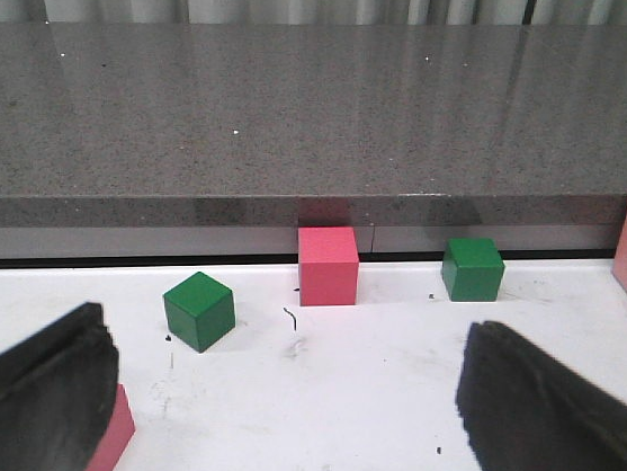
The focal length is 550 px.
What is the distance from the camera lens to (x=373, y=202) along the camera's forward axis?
593 mm

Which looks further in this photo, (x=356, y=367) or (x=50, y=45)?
(x=50, y=45)

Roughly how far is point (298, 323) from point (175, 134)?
298 millimetres

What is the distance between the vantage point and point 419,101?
0.792 metres

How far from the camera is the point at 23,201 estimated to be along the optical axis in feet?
1.883

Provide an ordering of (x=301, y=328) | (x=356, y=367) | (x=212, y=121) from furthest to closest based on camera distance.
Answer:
(x=212, y=121), (x=301, y=328), (x=356, y=367)

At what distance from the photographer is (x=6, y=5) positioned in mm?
1060

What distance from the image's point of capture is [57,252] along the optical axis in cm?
62.6

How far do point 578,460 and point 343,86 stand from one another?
79.9 cm

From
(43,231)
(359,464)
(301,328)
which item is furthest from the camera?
(43,231)

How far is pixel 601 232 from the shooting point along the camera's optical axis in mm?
638

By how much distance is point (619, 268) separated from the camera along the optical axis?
0.618 meters

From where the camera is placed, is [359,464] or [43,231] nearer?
[359,464]

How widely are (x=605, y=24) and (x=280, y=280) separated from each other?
0.934 metres

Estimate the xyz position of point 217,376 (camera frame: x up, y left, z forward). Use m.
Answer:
(-0.130, 0.088, 0.509)

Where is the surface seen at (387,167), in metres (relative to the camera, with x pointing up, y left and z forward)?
(0.079, -0.086, 0.638)

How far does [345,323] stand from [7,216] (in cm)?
37.6

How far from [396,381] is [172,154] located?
0.361 m

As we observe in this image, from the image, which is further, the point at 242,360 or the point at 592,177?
the point at 592,177

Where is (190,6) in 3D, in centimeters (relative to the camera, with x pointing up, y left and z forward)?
(45.4, 24.3, 108.6)

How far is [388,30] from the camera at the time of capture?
42.10 inches

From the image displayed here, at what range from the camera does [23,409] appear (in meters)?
0.077

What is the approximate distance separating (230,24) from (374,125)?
515mm
